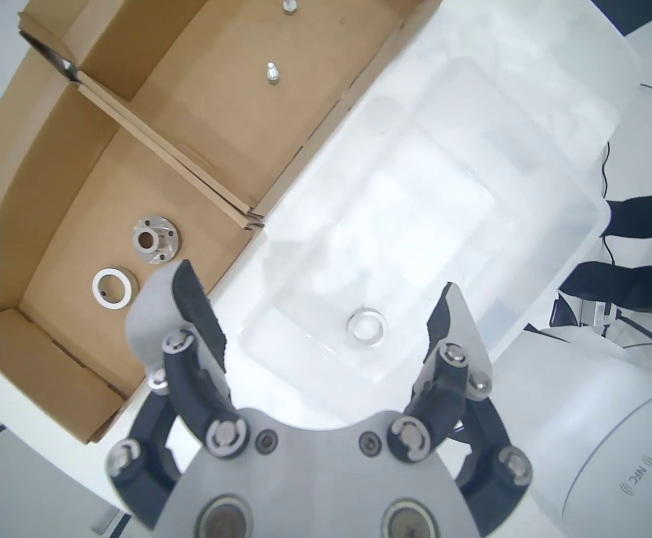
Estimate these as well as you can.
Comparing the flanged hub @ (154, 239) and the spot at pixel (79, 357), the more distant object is the spot at pixel (79, 357).
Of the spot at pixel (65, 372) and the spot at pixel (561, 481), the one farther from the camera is the spot at pixel (65, 372).
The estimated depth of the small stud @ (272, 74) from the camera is 24.9 cm.
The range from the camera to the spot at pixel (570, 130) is 27.0 cm.
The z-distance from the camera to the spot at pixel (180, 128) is 26.9 cm.
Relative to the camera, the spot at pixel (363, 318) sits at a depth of 29.4 cm.
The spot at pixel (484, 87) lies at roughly 26.6 cm from the camera.
